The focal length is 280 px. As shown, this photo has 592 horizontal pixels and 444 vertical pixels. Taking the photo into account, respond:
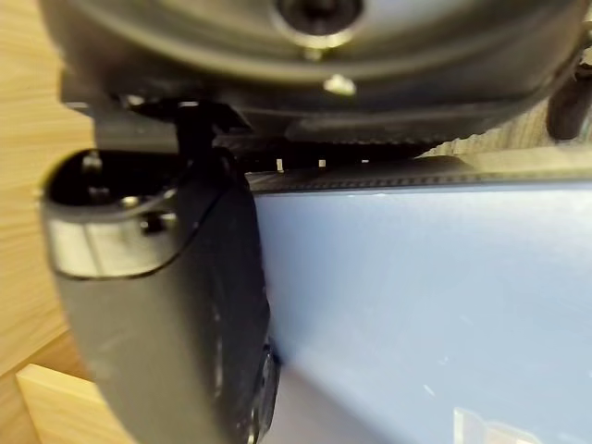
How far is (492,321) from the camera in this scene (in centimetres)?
6.1

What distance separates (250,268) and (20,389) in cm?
44.3

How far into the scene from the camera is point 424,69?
4.3 centimetres

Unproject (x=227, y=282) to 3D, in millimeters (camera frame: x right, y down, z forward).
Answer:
(-16, 12, 61)

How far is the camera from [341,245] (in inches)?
2.67

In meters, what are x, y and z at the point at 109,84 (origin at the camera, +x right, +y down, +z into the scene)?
(-0.036, -0.026, 0.052)

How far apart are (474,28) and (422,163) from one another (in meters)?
0.029

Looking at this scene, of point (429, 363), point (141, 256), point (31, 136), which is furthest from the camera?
point (31, 136)

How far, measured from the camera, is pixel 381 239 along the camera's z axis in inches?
2.51

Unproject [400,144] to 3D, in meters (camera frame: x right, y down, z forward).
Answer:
(0.024, -0.020, 0.068)

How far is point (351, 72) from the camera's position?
44mm

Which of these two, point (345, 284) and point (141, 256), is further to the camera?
point (345, 284)

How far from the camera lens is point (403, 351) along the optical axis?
0.072 metres

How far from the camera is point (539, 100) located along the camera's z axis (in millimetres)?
51

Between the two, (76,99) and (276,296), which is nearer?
(76,99)

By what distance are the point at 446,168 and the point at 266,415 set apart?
0.081m

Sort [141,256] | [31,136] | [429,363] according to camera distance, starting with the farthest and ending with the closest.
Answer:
[31,136], [429,363], [141,256]

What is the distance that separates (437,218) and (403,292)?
0.065 feet

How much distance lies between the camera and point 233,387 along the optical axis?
6.4 centimetres

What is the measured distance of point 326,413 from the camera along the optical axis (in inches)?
3.58

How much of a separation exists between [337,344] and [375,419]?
0.092ft

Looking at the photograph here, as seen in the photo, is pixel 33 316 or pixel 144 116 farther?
pixel 33 316
